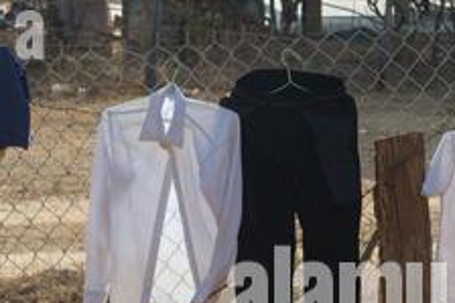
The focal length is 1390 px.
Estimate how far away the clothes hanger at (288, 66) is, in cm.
392.8
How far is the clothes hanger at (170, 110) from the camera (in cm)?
392.3
